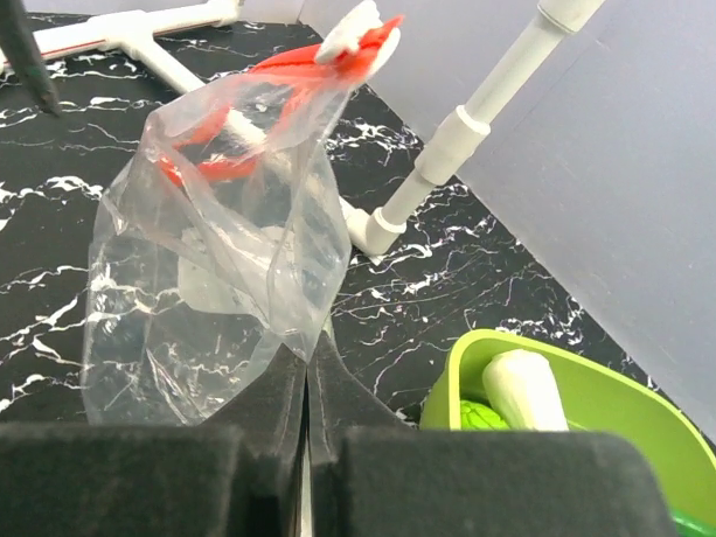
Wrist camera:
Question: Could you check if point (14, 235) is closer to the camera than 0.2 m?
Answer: no

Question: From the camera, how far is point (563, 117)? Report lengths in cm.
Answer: around 63.1 cm

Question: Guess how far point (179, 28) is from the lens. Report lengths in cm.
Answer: around 60.0 cm

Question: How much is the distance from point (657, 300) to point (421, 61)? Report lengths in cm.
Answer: around 43.2 cm

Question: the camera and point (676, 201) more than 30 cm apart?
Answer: yes

